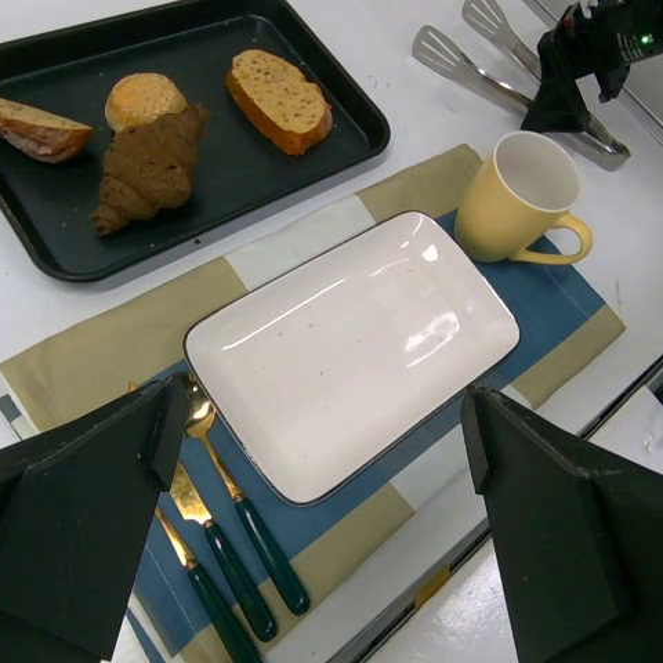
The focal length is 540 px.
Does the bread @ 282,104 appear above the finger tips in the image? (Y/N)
Y.
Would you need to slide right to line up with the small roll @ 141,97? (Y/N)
N.
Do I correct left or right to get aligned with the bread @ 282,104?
Left.
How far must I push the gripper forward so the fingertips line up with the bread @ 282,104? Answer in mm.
405 millimetres.
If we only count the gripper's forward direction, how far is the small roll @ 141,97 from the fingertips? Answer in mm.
354 millimetres.
